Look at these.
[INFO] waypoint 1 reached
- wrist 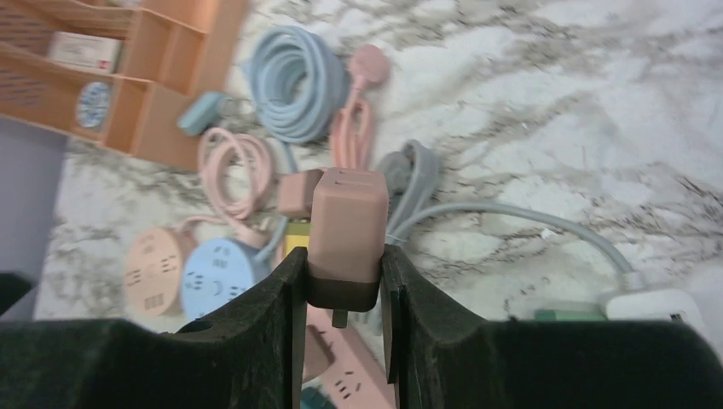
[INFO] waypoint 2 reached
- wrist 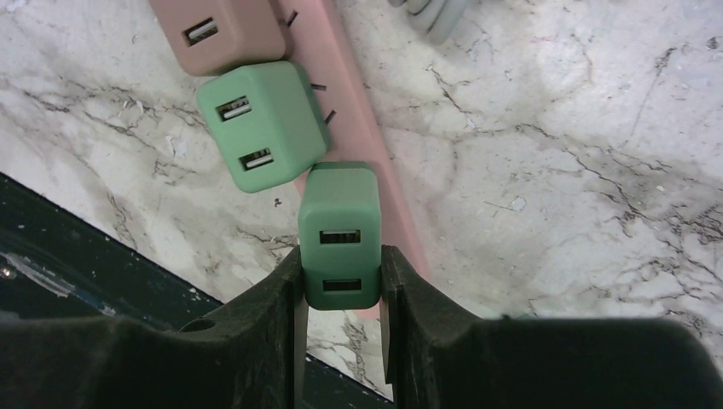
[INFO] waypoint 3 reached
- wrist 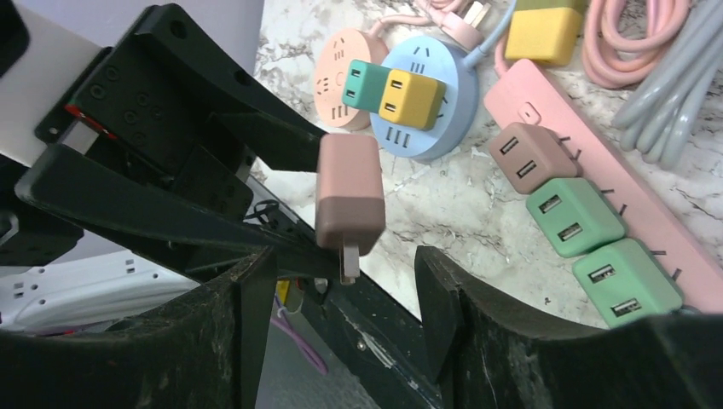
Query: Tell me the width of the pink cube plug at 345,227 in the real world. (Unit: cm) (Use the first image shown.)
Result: About 2.5 cm across.
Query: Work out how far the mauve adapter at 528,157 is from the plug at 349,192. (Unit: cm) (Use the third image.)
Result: My estimate is 11.8 cm.
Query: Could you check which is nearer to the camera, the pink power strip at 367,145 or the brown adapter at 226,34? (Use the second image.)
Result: The brown adapter is closer.
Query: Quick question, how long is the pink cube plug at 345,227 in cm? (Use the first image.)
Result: It comes to about 5.1 cm.
